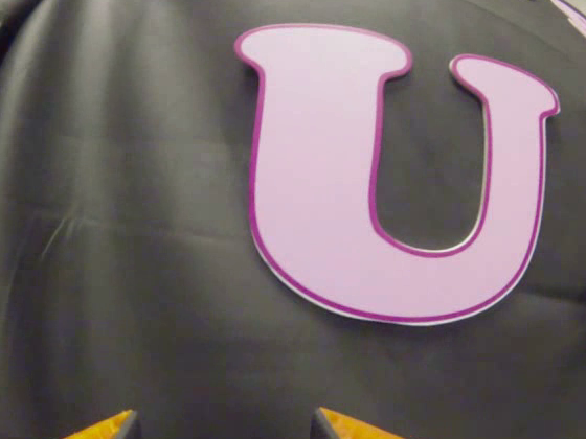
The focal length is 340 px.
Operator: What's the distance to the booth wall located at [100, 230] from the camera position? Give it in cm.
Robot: The camera is 24.3 centimetres from the booth wall located at [100, 230].
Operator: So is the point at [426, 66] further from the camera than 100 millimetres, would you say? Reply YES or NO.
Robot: YES
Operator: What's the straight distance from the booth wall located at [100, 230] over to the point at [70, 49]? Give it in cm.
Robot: Best guess: 20.4 centimetres.
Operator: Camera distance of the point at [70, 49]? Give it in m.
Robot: Maybe 0.231 metres.
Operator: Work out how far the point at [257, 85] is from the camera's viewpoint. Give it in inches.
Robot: The depth is 10.2 inches.
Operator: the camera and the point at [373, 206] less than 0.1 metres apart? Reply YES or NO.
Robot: NO
